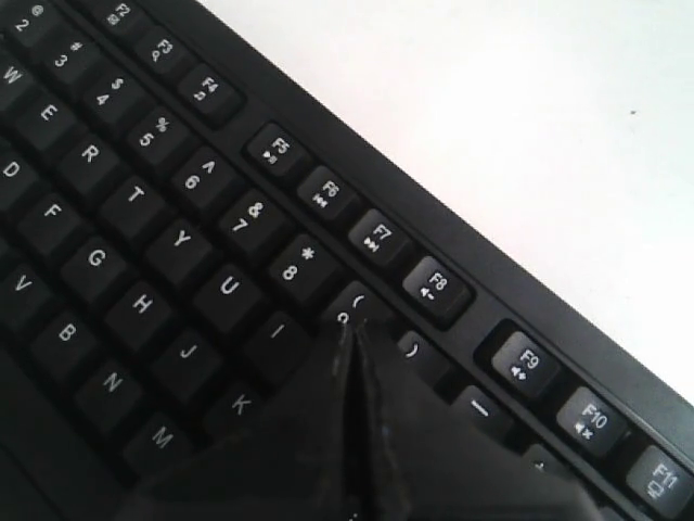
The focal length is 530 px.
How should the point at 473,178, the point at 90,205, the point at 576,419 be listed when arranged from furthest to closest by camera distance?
the point at 473,178
the point at 90,205
the point at 576,419

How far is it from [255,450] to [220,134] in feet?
0.358

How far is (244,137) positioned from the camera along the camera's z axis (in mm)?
154

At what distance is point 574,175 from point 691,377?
0.067 meters

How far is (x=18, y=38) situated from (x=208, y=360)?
116mm

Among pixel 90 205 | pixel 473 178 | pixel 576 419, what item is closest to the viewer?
pixel 576 419

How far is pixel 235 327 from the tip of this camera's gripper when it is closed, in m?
0.037

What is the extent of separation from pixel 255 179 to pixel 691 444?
0.419 feet

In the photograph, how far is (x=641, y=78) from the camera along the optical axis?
178mm

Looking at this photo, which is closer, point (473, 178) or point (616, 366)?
point (616, 366)

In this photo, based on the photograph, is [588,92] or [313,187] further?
[588,92]

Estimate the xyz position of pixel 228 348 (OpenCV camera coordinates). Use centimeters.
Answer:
(-3.1, 2.8, 13.9)

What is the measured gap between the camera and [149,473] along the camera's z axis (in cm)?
13.3

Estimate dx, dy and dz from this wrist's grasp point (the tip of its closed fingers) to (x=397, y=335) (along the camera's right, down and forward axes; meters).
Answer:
(0.012, -0.009, 0.017)

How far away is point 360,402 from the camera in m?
0.099

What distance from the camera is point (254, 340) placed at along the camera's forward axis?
138 millimetres

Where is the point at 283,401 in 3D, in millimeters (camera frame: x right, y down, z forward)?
(-9, 24, 81)

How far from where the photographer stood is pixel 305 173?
0.149m

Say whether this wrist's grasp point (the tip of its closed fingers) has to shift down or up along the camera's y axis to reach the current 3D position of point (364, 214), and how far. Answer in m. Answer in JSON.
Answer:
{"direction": "up", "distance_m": 0.040}

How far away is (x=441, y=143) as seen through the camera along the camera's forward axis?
17.4 centimetres

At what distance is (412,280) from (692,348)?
8.6 cm

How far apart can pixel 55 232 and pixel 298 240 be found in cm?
6.7

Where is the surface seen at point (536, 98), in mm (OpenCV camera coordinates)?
(63, -46, 178)

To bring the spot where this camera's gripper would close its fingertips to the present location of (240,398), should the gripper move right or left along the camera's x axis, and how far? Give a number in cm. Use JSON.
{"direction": "left", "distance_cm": 2.8}

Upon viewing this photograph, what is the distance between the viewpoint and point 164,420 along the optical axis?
13.6 cm

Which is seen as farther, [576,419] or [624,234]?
[624,234]

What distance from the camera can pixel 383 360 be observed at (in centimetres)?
9.6
